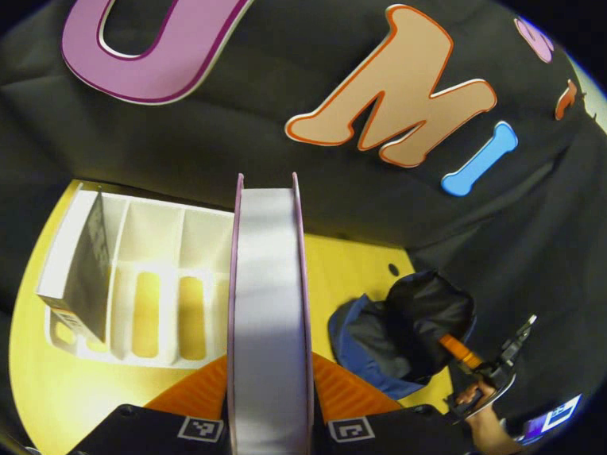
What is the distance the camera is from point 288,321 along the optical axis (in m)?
0.107

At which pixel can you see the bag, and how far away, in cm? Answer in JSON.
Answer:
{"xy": [392, 337], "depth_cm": 55.0}

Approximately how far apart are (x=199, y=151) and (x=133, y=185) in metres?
0.180

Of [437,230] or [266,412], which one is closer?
[266,412]

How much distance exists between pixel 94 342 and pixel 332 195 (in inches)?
21.70

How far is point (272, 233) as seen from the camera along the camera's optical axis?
0.132 meters

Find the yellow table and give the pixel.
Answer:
(67, 384)

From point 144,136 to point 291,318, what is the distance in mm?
362

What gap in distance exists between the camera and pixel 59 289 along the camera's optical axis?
138 millimetres

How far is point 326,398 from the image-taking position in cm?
8.2

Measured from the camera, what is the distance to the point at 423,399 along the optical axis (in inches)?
22.11

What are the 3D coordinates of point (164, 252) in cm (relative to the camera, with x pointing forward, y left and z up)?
(39.4, 24.2, -4.8)

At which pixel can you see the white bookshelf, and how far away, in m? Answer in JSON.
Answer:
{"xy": [154, 273], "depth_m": 0.407}

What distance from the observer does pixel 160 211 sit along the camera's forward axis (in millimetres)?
318

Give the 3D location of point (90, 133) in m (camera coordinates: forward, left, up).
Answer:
(0.265, 0.317, 0.177)

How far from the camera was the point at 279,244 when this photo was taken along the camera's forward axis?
0.424 ft

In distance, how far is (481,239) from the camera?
35.09 inches

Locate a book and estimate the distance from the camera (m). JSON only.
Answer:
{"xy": [270, 305], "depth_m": 0.110}

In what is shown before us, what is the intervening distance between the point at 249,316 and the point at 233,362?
0.98 inches

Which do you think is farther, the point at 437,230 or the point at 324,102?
the point at 437,230

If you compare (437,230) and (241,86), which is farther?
(437,230)
